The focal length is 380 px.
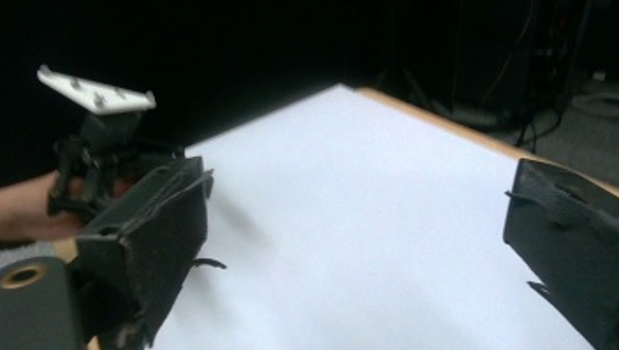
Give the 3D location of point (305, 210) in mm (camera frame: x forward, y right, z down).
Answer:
(476, -5, 43)

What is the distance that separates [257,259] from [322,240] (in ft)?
0.245

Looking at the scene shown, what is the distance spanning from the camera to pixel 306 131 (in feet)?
2.079

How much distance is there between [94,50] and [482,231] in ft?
3.664

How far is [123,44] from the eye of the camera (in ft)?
3.632

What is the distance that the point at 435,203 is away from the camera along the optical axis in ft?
1.489

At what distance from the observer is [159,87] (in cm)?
121.4

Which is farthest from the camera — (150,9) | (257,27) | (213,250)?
(257,27)

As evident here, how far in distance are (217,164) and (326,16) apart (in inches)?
42.35

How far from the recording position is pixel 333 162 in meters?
0.550

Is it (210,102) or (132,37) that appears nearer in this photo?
(132,37)

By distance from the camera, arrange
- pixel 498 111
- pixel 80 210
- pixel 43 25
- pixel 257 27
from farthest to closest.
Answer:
1. pixel 498 111
2. pixel 257 27
3. pixel 43 25
4. pixel 80 210

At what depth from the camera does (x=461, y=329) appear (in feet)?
1.067

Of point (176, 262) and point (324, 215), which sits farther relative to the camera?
point (324, 215)

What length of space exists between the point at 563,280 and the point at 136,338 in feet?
0.271

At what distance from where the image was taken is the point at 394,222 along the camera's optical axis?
0.438 m

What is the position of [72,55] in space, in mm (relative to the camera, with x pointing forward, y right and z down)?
(1056, -655, -332)

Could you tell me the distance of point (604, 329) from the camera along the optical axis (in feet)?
0.222

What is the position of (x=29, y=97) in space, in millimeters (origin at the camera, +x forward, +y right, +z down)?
(1047, -766, -212)

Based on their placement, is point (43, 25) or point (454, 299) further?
point (43, 25)

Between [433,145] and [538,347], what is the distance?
1.006 ft

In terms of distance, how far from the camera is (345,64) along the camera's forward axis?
5.333 feet

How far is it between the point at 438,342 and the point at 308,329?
0.365ft
